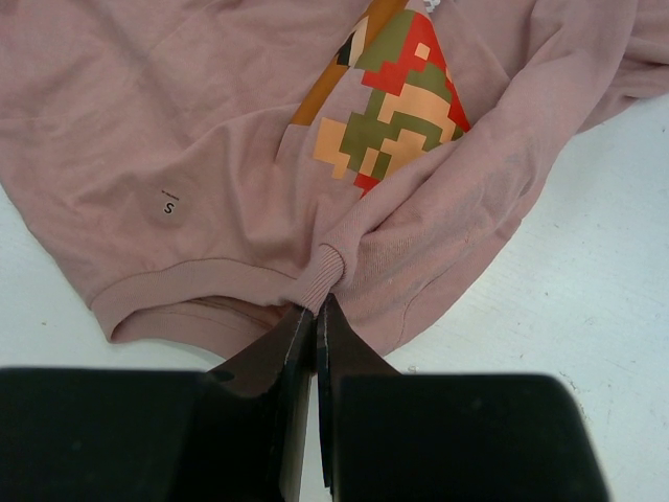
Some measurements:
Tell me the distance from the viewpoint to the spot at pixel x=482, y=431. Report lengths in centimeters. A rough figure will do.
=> 3 centimeters
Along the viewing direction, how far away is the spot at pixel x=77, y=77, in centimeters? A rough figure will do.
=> 25 centimeters
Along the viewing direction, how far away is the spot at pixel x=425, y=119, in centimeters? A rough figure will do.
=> 22 centimeters
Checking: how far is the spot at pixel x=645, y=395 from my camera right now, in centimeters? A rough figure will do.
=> 27 centimeters
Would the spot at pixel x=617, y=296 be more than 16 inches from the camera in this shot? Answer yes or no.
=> no
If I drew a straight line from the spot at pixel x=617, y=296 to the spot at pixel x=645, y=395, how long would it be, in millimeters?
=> 67 millimeters
